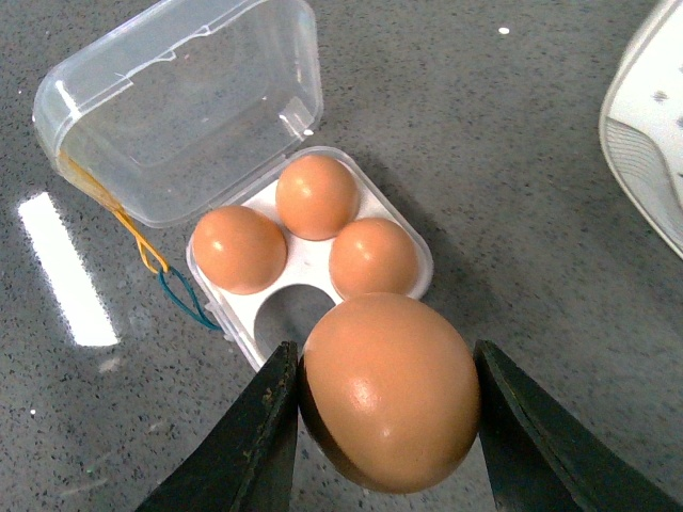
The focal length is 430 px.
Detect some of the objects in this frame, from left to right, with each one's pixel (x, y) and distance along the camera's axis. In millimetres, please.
clear plastic egg carton: [307, 261]; 214 mm
white mesh object: [641, 117]; 176 mm

